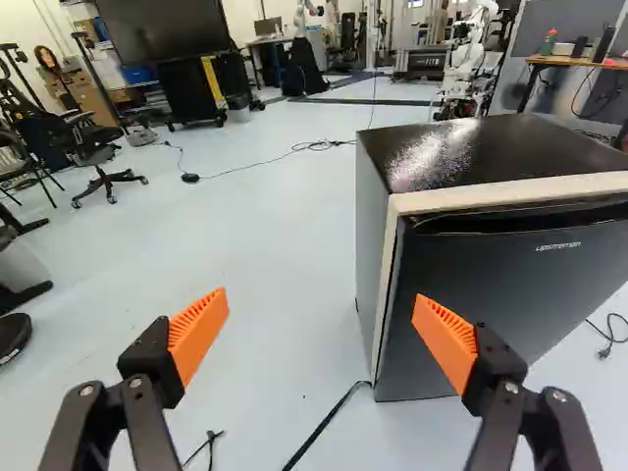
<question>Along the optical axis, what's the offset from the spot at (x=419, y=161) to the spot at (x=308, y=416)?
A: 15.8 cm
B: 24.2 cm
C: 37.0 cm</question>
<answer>C</answer>
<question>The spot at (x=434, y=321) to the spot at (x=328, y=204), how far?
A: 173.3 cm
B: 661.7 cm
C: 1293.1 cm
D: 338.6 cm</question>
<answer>A</answer>
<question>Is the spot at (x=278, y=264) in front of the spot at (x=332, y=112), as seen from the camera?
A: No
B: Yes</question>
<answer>B</answer>
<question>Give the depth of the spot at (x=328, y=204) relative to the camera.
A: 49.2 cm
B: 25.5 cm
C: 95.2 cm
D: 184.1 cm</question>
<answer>D</answer>
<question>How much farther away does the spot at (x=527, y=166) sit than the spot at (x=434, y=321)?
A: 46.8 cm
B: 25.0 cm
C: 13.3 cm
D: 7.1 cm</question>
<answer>B</answer>
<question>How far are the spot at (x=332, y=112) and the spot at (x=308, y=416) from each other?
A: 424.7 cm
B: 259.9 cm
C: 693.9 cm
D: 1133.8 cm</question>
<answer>A</answer>
